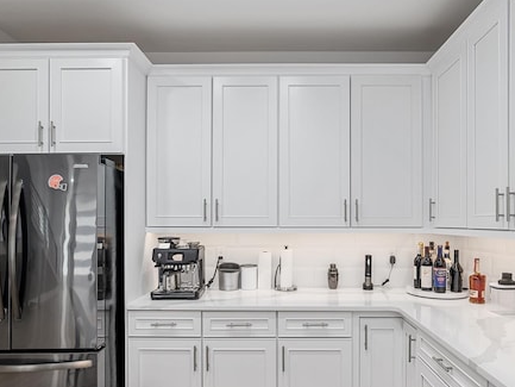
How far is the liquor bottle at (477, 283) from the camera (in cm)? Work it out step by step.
Opposite edges: (477, 258), (477, 304)
Physical size ~ 29.6 cm
Apparent size = 304 - 258 = 46 px
Focal length ~ 420 px
Depth = focal length * physical size / apparent size = 420 * 29.6 / 46 = 270.3 cm
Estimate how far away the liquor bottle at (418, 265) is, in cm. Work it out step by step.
Opposite edges: (419, 242), (415, 288)
Physical size ~ 34.5 cm
Apparent size = sqrt((419 - 415)**2 + (288 - 242)**2) = 46 px
Depth = focal length * physical size / apparent size = 420 * 34.5 / 46 = 315.0 cm
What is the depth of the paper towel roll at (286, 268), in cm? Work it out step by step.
Opposite edges: (286, 245), (286, 290)
Physical size ~ 34.3 cm
Apparent size = 290 - 245 = 45 px
Depth = focal length * physical size / apparent size = 420 * 34.3 / 45 = 320.1 cm
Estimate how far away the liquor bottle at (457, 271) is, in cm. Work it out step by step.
Opposite edges: (456, 249), (456, 292)
Physical size ~ 30.9 cm
Apparent size = 292 - 249 = 43 px
Depth = focal length * physical size / apparent size = 420 * 30.9 / 43 = 301.8 cm
